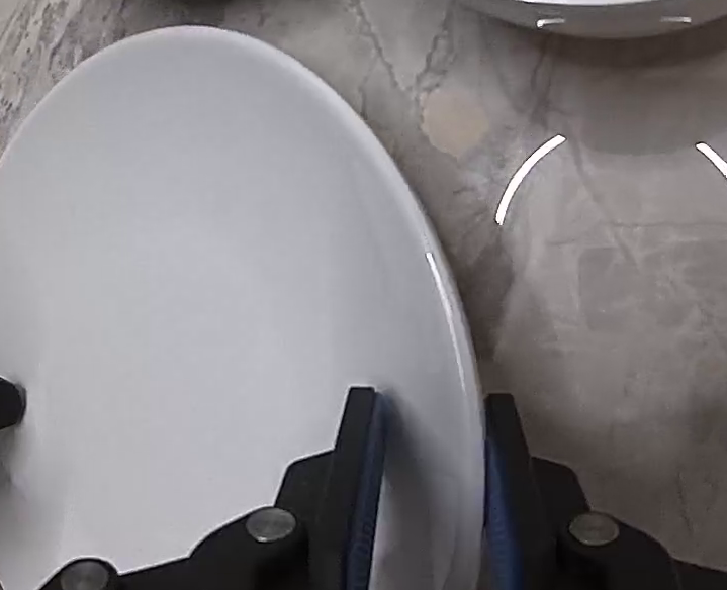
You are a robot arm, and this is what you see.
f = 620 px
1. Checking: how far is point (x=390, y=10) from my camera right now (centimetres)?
15.4 cm.
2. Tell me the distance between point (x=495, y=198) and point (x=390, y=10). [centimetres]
6.1 cm.
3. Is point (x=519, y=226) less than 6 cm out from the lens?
No.
